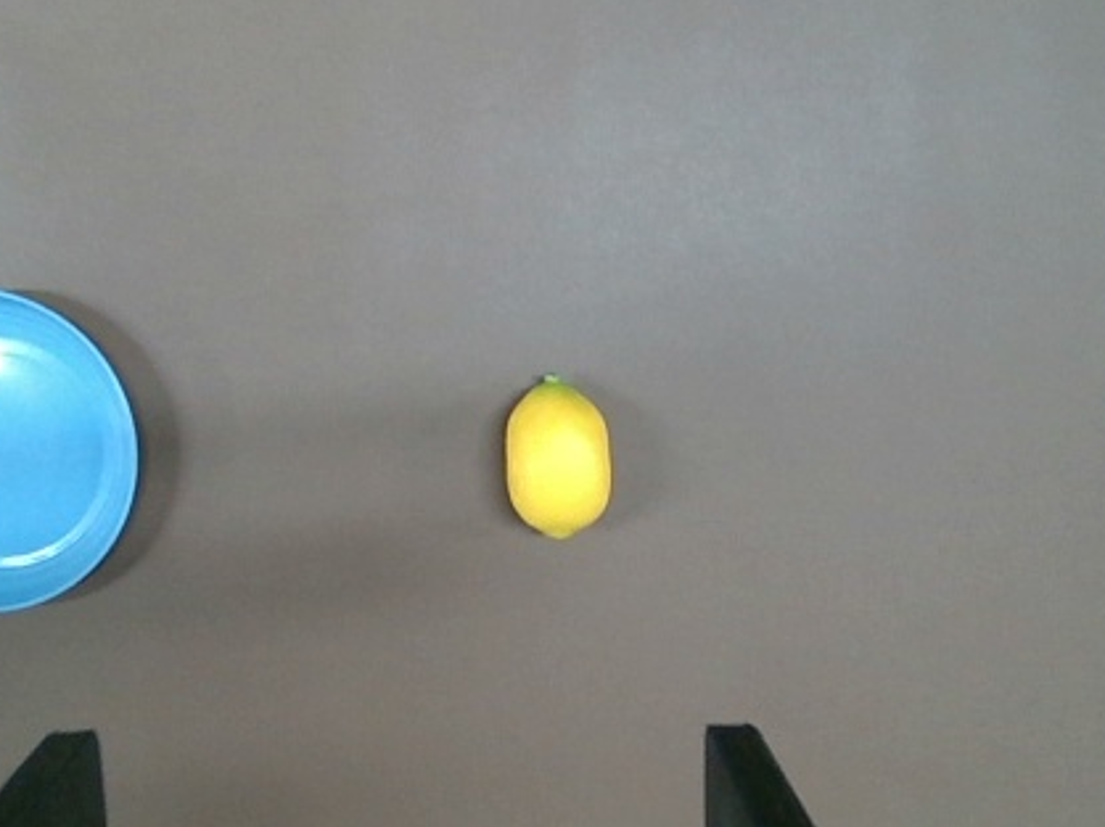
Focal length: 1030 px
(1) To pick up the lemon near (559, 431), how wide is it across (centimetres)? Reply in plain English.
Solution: The width of the lemon near (559, 431) is 5.7 cm.
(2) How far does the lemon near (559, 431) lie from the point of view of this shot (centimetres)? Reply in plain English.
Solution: From the viewpoint of this photo, the lemon near (559, 431) is 55.5 cm away.
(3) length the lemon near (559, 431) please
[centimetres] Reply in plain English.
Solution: In real life, the lemon near (559, 431) is about 8.9 cm long.
